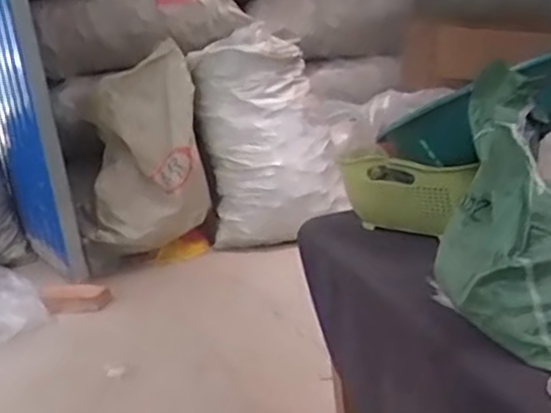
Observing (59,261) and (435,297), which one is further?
(59,261)

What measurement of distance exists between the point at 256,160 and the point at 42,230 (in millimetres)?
756

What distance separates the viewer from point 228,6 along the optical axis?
8.345 ft

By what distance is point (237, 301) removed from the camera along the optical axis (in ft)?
6.383

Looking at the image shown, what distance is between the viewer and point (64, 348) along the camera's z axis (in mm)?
1730

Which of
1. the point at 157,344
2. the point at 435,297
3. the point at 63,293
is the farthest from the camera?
the point at 63,293

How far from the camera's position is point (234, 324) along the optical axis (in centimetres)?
187.1

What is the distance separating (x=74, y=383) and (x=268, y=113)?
1.197 meters

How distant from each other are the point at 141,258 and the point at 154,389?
2.752ft

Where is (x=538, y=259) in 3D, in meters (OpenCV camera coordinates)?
(0.221, 0.045, 0.575)

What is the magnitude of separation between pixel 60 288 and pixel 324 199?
3.165ft

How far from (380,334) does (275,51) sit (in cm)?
190.4

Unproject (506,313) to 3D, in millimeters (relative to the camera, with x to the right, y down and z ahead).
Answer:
(194, 90, 574)

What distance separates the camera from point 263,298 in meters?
1.941

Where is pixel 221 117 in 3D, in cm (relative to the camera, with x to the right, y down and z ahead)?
(-18.5, -30.7, 237.5)

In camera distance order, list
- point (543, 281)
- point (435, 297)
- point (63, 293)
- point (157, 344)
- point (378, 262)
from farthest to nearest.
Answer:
point (63, 293) > point (157, 344) > point (378, 262) > point (435, 297) > point (543, 281)

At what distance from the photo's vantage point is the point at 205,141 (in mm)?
2425

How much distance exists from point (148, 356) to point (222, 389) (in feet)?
1.042

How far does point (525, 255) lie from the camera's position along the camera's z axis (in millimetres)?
578

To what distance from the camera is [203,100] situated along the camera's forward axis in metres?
2.370

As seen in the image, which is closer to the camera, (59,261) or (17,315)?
(17,315)

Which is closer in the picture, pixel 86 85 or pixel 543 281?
pixel 543 281

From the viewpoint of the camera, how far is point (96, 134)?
2.525 meters
